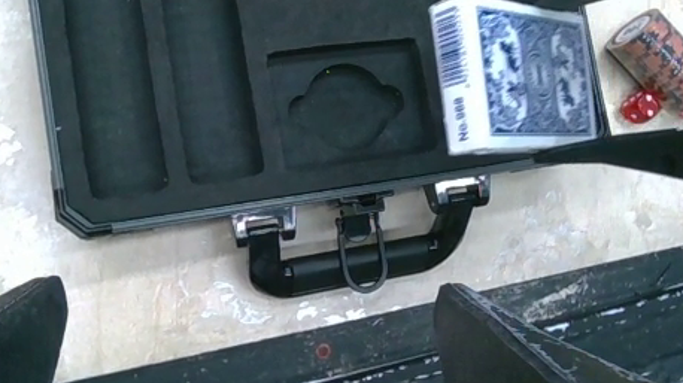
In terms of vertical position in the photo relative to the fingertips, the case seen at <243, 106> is further up.
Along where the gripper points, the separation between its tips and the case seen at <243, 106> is 200 millimetres.
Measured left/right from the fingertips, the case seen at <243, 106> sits 14 millimetres left.
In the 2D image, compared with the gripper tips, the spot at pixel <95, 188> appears higher.
